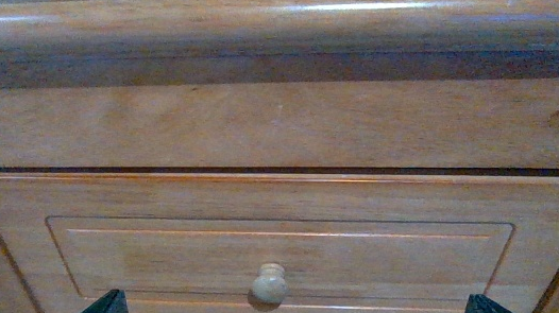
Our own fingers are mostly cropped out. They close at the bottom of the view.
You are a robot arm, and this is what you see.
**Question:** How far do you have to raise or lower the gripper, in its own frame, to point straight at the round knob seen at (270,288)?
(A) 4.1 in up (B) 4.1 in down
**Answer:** B

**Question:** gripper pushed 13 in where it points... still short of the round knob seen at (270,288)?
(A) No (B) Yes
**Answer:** A

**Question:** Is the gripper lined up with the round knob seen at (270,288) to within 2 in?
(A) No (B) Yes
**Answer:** A

